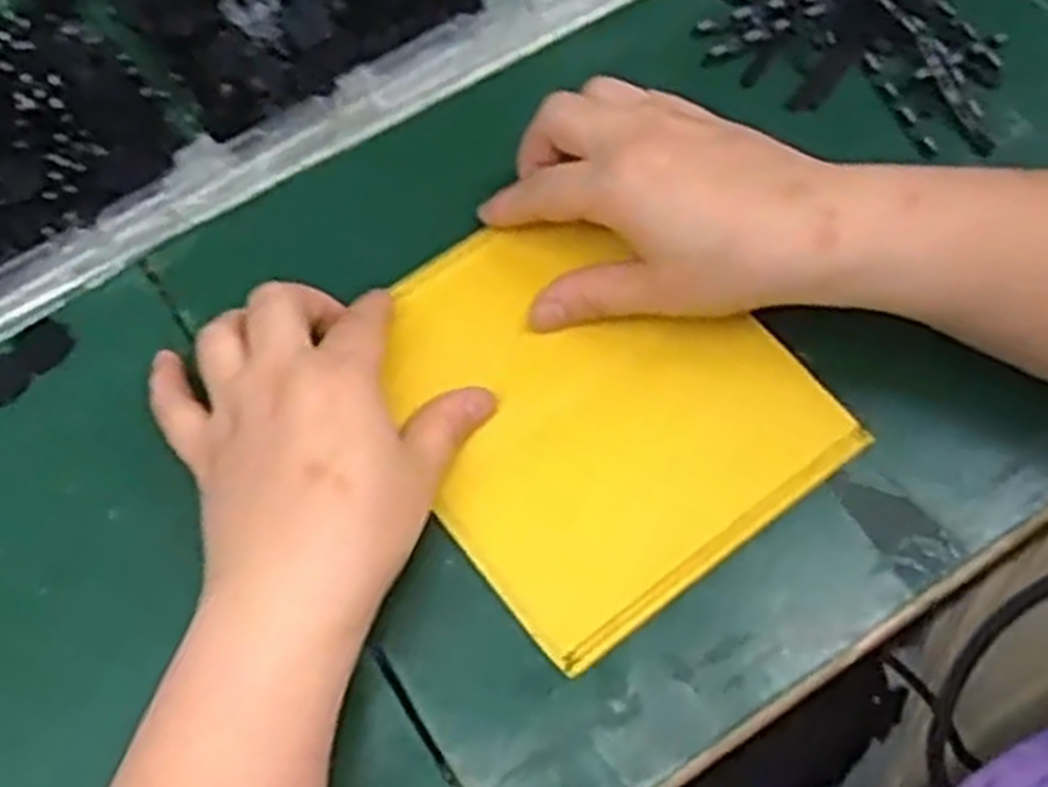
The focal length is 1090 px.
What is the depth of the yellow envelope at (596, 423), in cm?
43.7
